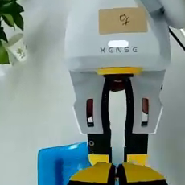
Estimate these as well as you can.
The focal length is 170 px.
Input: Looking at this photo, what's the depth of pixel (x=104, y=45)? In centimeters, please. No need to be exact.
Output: 8
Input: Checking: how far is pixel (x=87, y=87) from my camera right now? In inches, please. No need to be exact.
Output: 6
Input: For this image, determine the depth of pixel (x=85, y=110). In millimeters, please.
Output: 159
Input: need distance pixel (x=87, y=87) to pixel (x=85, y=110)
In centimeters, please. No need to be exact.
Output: 2
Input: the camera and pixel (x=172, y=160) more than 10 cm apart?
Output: yes
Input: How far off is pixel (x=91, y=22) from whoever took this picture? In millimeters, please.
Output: 83
